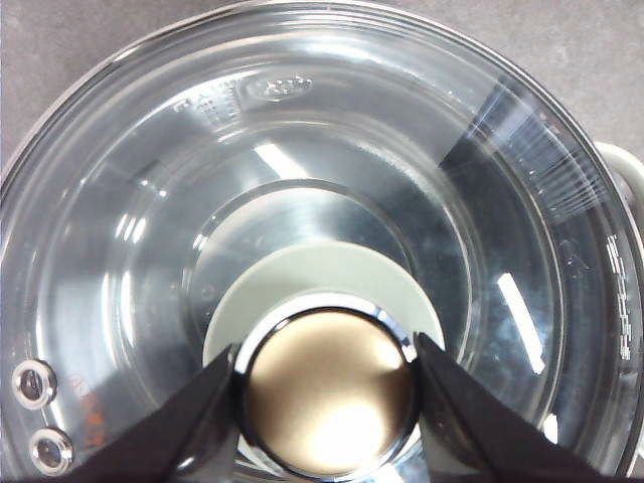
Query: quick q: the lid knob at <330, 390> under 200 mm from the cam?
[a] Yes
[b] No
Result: a
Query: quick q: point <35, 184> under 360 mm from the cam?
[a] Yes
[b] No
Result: a
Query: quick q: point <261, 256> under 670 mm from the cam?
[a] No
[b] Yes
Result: b
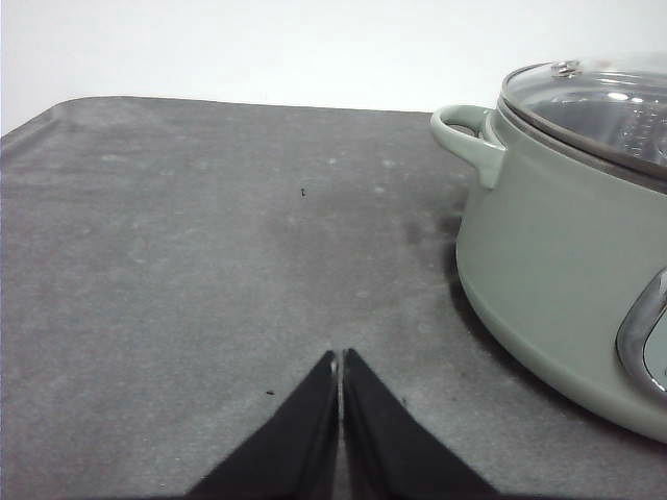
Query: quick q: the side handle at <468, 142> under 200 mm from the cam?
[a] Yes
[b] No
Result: b
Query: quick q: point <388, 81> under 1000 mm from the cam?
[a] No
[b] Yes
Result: b
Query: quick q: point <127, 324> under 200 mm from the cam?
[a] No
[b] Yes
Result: a
